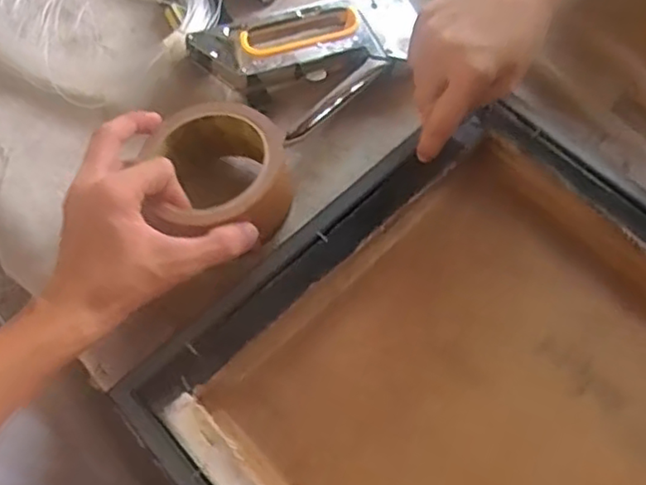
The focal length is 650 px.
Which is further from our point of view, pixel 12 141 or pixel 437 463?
pixel 12 141

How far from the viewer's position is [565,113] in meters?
0.493

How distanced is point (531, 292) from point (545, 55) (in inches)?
7.74

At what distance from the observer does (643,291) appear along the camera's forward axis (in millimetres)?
419

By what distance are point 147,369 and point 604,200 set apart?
30.9cm

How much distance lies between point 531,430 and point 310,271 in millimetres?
159

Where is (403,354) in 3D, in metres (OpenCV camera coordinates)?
(0.050, 0.069, 0.413)

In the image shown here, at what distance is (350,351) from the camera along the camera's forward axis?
0.415m

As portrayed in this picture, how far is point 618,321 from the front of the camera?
41.7 centimetres

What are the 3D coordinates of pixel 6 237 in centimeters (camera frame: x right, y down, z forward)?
(-22.6, -0.3, 45.0)

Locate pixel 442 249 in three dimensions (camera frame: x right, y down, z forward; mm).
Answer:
(78, 5, 437)

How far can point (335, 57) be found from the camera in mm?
486

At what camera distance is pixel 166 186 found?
0.393 m

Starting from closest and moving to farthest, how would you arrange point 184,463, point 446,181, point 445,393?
1. point 184,463
2. point 445,393
3. point 446,181

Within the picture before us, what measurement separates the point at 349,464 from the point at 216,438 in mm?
79

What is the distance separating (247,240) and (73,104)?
0.201 metres

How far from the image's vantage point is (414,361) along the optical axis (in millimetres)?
412

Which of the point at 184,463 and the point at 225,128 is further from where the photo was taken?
the point at 225,128

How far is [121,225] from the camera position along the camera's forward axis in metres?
0.358

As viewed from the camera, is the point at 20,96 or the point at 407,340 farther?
the point at 20,96

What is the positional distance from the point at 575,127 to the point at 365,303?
210 millimetres

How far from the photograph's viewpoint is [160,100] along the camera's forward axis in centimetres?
50.5

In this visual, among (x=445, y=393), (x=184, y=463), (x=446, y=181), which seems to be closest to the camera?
(x=184, y=463)
